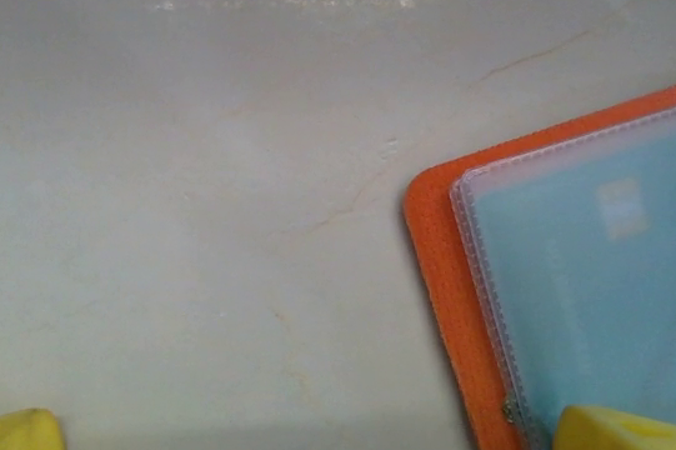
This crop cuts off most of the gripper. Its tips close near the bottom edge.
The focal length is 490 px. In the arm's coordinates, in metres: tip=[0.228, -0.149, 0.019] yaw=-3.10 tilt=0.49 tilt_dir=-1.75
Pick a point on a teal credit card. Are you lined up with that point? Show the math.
Teal credit card: at (581, 225)
Spot straight below the gripper: (303, 424)
Error right in the picture ≈ 0.058 m
Error up in the picture ≈ 0.040 m
Picture right, in the arm's axes = (cos(yaw), sin(yaw)) = (cos(-3.10), sin(-3.10)) = (-0.999, -0.042)
Picture up, in the arm's axes = (-sin(yaw), cos(yaw)) = (0.042, -0.999)
Move = error right · picture right + error up · picture up = 0.058 · (-0.999, -0.042) + 0.040 · (0.042, -0.999) = (-0.056, -0.042) m
Goal = tip + move = (0.228, -0.149) + (-0.056, -0.042) = (0.172, -0.191) m
Length of the move = √((-0.056)² + (-0.042)²) = 0.070 m
Lined up (within 0.02 m)? 0.070 ≥ 0.02, so no
